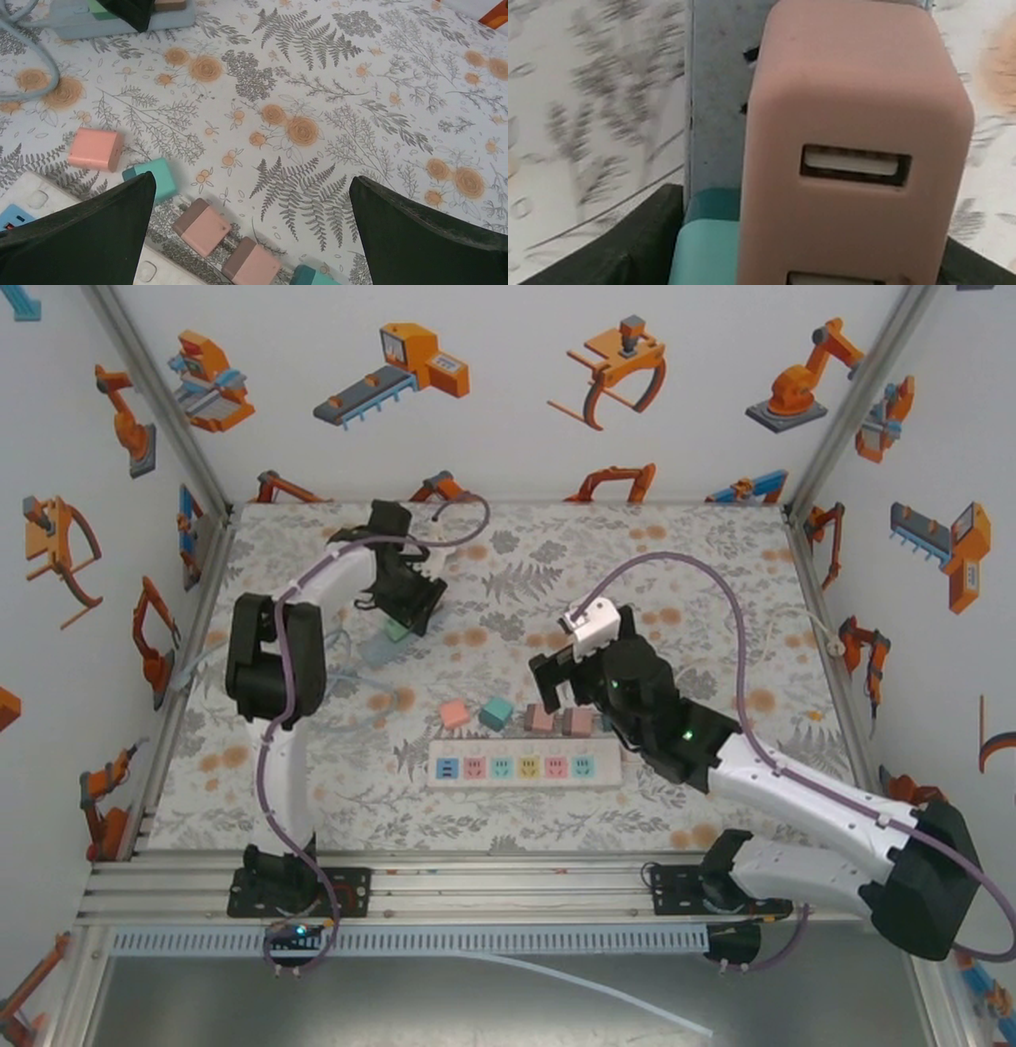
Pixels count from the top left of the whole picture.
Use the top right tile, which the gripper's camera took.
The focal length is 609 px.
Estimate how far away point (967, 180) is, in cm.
16.3
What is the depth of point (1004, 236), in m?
0.172
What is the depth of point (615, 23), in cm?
14.1
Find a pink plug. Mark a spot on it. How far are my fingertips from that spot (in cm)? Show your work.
Where the fingertips would meet: pixel (783, 201), depth ≈ 14.9 cm
Pink plug: pixel (852, 169), depth ≈ 7.7 cm
Ahead = object depth - fingertip depth = 7.7 - 14.9 = -7.2 cm
Right of the fingertips ≈ 0.8 cm
Down from the fingertips ≈ -1.3 cm
Distance = sqrt(ahead^2 + right^2 + down^2) = sqrt((-7.2)^2 + 0.8^2 + (-1.3)^2) = 7.4 cm
